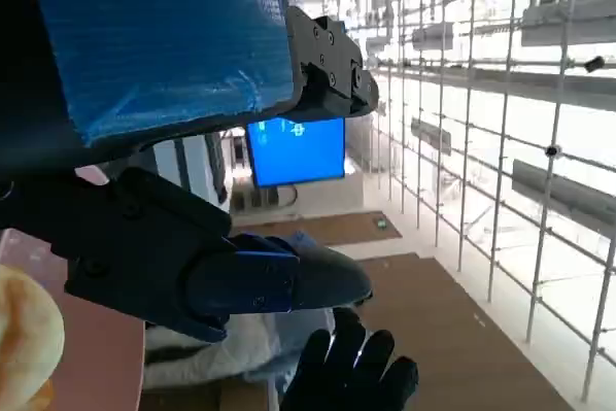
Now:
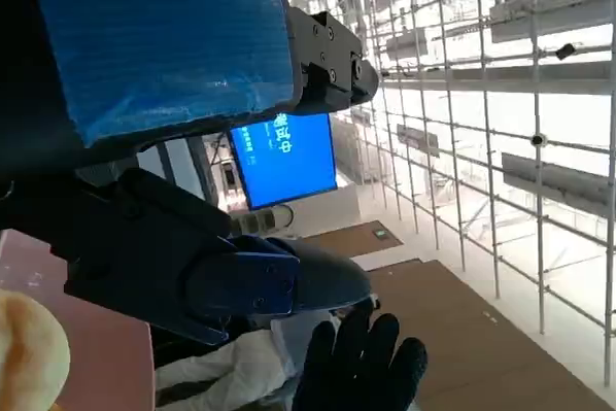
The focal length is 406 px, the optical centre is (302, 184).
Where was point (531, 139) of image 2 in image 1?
[545, 149]
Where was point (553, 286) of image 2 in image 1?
[546, 298]
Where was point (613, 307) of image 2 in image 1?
[602, 326]
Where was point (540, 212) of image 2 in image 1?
[543, 223]
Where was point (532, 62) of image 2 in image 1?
[558, 71]
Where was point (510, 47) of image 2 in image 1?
[538, 53]
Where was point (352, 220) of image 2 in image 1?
[355, 207]
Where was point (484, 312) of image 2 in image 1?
[474, 314]
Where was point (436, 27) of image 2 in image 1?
[465, 23]
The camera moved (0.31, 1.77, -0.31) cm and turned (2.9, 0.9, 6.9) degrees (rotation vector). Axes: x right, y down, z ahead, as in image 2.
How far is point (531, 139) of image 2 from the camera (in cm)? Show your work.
Match in image 1: (545, 149)
Lens distortion: small
Without the rotation = (545, 149) rotated by (-2.9, -0.9, -6.9) degrees = (531, 142)
Disparity in y = 142 − 139 = 3 px, too small to triangulate
Depth ≈ 278.3 cm
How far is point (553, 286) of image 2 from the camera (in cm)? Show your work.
Match in image 1: (546, 298)
Lens distortion: small
Without the rotation = (546, 298) rotated by (-2.9, -0.9, -6.9) degrees = (554, 289)
Disparity in y = 289 − 286 = 3 px, too small to triangulate
Depth ≈ 299.3 cm
